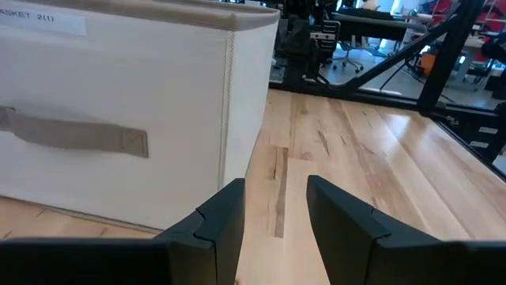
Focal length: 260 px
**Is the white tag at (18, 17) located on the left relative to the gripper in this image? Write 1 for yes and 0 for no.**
1

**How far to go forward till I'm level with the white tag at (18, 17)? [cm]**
Something like 10.2 cm.

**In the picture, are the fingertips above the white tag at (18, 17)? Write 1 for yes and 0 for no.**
0.

